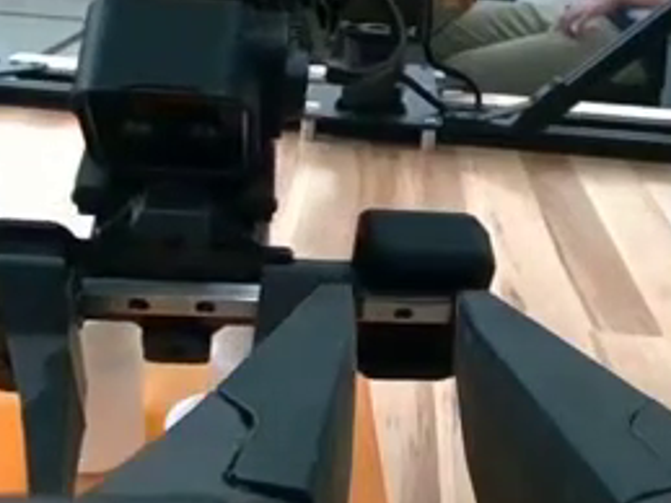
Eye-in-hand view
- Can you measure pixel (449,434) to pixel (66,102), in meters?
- Best guess: 0.527 meters.
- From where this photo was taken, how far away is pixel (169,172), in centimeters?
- It's roughly 24.4 centimeters from the lens.
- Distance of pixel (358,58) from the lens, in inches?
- Estimated at 29.8 inches.
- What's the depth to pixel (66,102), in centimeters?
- That's 76.3 centimeters.
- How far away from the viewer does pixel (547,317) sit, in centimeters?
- It's about 48.8 centimeters away.
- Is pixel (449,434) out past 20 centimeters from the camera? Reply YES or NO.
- YES
